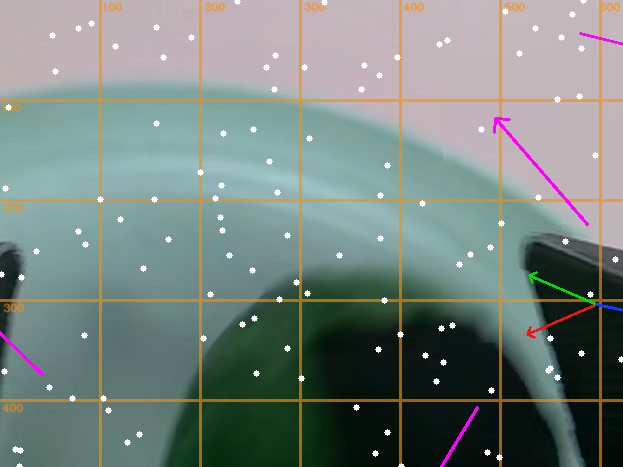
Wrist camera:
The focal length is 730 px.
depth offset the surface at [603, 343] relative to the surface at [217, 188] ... -0.08 m
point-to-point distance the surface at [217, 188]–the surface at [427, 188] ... 0.05 m
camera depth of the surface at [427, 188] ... 0.17 m
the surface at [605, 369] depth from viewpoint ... 0.09 m
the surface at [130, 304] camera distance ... 0.14 m
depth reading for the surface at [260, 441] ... 0.08 m
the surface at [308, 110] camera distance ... 0.18 m
